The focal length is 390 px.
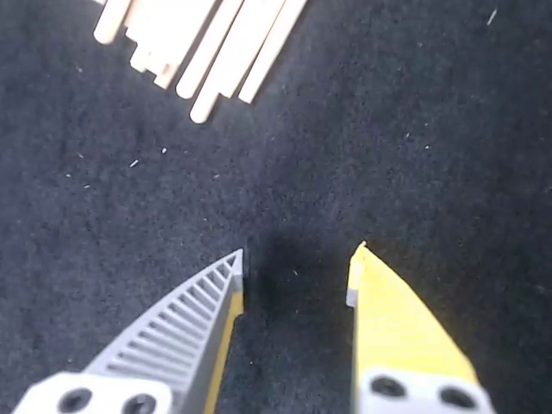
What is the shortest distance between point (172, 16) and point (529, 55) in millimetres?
114

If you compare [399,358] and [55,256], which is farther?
[55,256]

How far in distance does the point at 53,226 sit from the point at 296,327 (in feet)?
0.305

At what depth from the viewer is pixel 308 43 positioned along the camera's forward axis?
129 mm

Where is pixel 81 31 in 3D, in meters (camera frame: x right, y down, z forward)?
(-0.066, -0.060, 0.139)

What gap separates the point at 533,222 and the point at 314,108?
0.077 metres

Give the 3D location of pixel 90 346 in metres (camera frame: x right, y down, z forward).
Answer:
(-0.063, 0.051, 0.141)

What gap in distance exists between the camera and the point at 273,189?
131 mm

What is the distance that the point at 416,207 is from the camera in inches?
4.95

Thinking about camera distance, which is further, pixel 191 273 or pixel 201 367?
pixel 191 273

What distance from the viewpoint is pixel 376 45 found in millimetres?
127

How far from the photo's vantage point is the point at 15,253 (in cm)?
14.4

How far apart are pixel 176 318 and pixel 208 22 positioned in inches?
3.68

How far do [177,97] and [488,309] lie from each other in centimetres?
12.3

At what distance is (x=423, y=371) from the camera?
7.8 cm

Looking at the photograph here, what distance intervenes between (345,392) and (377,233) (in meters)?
0.053

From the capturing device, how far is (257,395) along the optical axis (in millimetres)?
133

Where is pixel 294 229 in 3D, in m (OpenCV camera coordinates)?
(0.009, 0.009, 0.131)

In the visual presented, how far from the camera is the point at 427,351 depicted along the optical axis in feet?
0.274

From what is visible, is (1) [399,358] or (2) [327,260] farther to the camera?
(2) [327,260]

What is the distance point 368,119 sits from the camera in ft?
0.417
